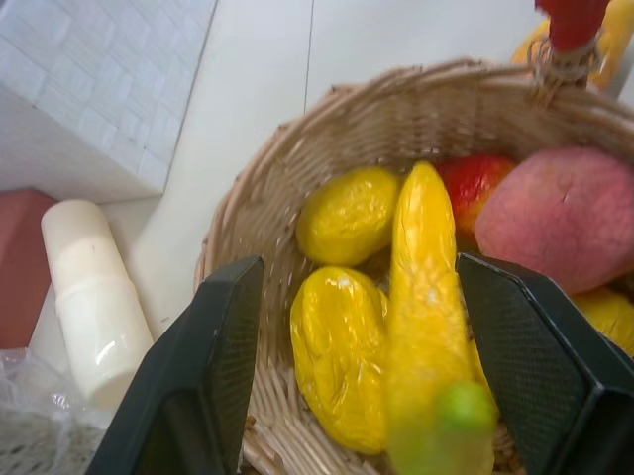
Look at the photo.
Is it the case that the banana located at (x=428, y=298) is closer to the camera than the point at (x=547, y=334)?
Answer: No.
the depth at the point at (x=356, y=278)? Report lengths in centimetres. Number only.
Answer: 19.7
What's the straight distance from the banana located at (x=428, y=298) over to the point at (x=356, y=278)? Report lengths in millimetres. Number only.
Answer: 43
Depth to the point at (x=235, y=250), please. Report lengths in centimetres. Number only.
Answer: 19.4
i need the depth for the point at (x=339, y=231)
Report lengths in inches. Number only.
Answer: 8.3
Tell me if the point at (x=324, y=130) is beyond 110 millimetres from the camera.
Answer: Yes.
